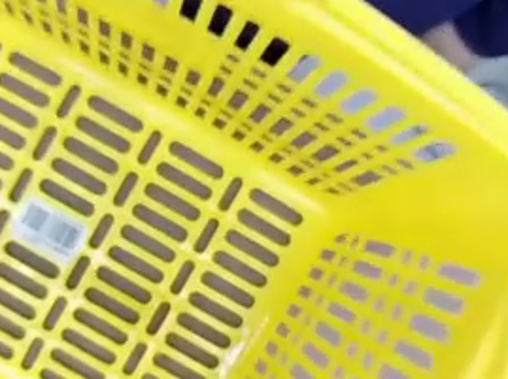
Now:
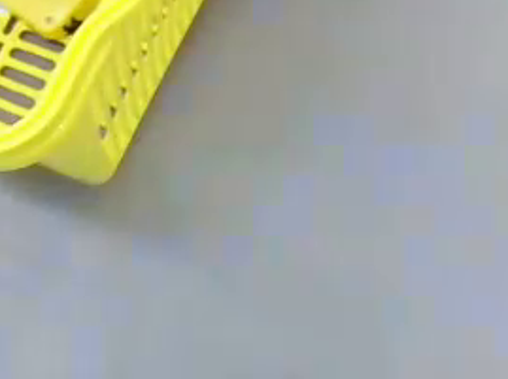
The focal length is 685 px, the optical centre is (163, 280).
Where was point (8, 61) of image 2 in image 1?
[72, 323]
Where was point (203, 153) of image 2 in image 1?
out of view
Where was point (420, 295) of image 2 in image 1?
out of view
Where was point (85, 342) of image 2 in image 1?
out of view
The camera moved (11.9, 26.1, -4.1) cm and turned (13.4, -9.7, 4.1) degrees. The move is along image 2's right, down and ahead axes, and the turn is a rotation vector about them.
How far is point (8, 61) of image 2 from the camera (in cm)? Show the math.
Match in image 1: (72, 323)
Lens distortion: too large to triangulate
Depth ≈ 42.1 cm
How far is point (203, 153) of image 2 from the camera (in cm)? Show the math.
Match in image 1: out of view, so can't triangulate
Depth ≈ 40.1 cm
